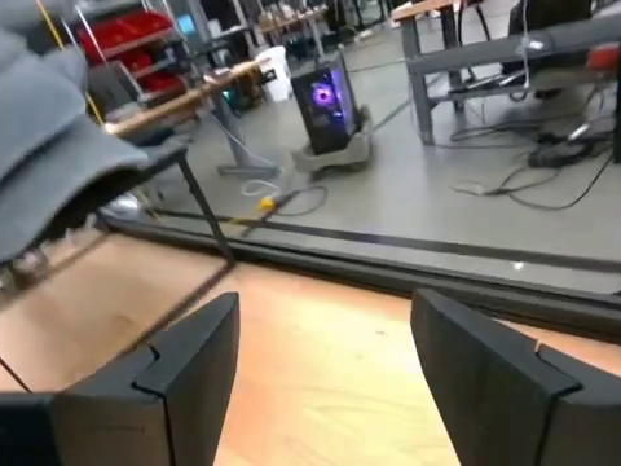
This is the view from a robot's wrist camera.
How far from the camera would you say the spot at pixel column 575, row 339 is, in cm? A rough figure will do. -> Approximately 25 cm.
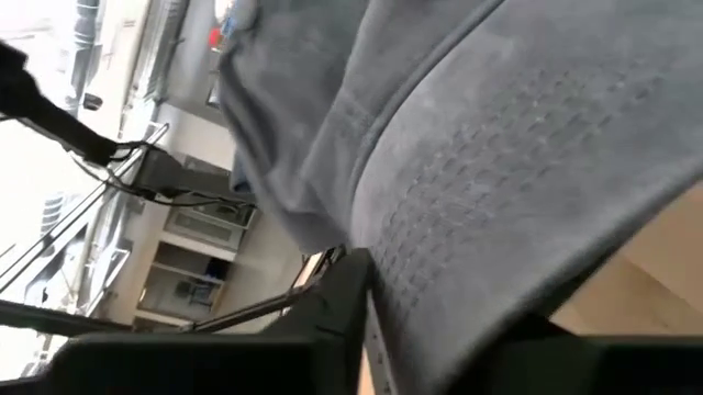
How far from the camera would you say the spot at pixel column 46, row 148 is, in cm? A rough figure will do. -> Approximately 354 cm.
